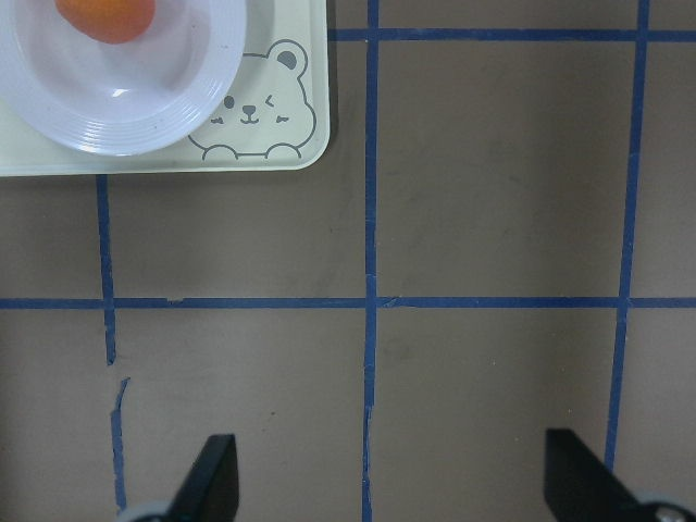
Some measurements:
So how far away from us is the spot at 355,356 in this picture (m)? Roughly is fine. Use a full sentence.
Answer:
Seen from the camera, the spot at 355,356 lies at a depth of 0.48 metres.
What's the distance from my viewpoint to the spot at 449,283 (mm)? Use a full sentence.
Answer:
The spot at 449,283 appears at a camera distance of 471 millimetres.
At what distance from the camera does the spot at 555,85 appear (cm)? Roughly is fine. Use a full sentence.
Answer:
The spot at 555,85 appears at a camera distance of 45 centimetres.
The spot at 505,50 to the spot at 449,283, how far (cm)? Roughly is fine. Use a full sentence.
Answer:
distance from the spot at 505,50 to the spot at 449,283 is roughly 21 centimetres
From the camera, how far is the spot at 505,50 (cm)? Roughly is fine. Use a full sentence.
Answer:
Seen from the camera, the spot at 505,50 lies at a depth of 44 centimetres.
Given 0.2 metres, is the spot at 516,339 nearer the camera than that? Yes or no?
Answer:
no
